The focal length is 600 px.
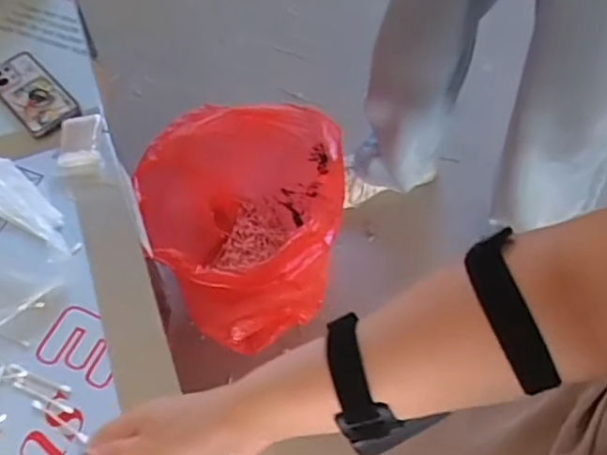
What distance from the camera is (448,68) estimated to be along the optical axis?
3.046 ft

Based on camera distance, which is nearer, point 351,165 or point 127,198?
point 127,198

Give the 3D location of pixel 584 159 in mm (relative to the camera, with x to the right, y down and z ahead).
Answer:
(398, -98, 905)

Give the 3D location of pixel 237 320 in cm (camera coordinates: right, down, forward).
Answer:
(-11.2, 15.7, 101.9)

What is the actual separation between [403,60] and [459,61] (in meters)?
0.080

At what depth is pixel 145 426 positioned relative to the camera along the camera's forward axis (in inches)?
15.63

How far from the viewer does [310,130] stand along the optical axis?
1052 mm

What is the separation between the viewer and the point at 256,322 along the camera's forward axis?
1038 mm

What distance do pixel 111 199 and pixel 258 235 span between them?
1.597 feet

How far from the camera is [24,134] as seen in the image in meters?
0.788

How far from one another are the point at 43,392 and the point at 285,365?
0.338 m

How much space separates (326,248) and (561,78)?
38.9 centimetres

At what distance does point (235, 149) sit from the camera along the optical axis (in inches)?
42.48

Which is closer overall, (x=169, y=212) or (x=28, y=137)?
(x=28, y=137)

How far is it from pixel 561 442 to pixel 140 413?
0.301m

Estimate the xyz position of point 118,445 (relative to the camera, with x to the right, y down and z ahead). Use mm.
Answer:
(-126, 148, 405)

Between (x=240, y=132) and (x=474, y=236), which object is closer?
(x=240, y=132)

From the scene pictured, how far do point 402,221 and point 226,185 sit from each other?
1.167ft

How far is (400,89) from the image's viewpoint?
95.5 centimetres

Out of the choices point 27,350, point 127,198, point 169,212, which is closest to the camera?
point 27,350

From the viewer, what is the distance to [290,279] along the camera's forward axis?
0.869m

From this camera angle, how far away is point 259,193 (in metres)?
1.219

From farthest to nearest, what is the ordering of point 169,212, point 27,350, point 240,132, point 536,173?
point 169,212 → point 240,132 → point 536,173 → point 27,350
